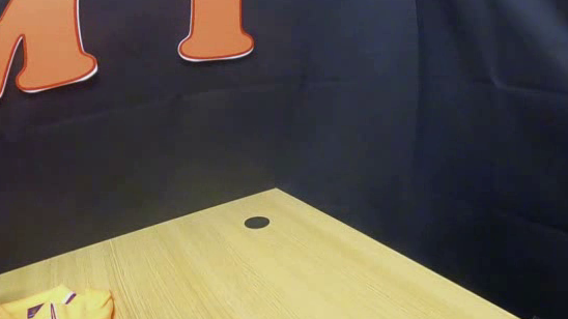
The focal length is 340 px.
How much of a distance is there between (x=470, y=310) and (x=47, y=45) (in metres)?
0.79

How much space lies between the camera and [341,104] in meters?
0.78

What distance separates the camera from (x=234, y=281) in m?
0.47

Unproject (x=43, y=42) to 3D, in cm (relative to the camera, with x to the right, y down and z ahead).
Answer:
(-39.3, -25.4, 42.8)

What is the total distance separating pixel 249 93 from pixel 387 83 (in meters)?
0.30

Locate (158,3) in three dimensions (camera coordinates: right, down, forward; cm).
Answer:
(-21.8, -34.0, 52.5)

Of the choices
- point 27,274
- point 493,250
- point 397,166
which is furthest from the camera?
point 397,166

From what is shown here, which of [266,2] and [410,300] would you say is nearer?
[410,300]

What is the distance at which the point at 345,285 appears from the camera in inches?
17.23

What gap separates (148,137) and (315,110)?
400 mm

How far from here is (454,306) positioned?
36.0 centimetres

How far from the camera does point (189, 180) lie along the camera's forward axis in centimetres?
68.9

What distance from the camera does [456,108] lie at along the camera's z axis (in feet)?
2.06

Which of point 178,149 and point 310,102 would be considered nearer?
point 178,149

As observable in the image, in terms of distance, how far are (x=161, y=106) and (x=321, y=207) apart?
0.50 meters

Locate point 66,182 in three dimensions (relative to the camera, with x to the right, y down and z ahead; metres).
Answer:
(-0.411, 0.031, 0.539)

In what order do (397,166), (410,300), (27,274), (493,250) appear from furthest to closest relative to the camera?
1. (397,166)
2. (493,250)
3. (27,274)
4. (410,300)

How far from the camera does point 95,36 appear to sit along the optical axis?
0.48 m

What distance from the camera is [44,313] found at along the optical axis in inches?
14.32

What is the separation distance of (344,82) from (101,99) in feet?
1.73

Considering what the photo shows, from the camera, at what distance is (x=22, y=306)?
383 millimetres

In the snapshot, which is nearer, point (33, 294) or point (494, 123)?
point (33, 294)

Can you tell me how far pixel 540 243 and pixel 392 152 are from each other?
40.3cm
